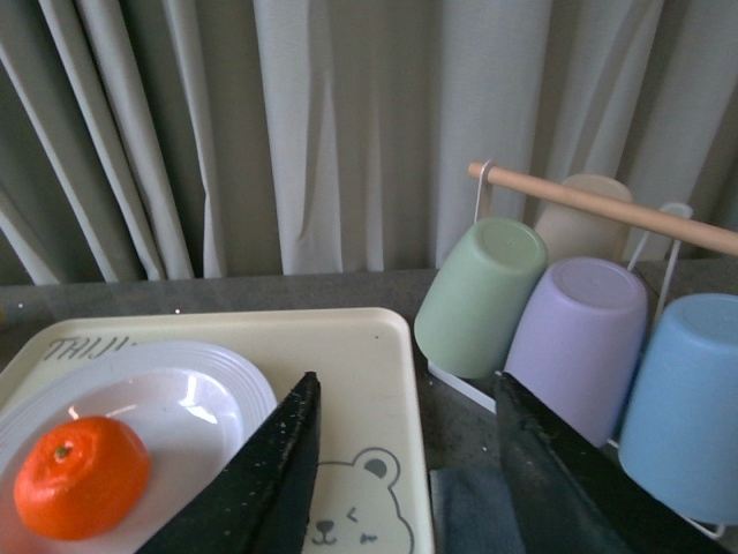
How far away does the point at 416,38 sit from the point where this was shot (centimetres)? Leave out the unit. 41.7
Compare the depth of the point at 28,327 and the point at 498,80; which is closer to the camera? point at 498,80
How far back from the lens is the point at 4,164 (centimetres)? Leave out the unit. 46.9
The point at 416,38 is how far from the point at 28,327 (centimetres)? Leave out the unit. 48.7
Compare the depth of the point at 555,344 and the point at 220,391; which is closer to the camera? point at 555,344
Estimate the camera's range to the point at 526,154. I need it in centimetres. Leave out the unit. 43.4
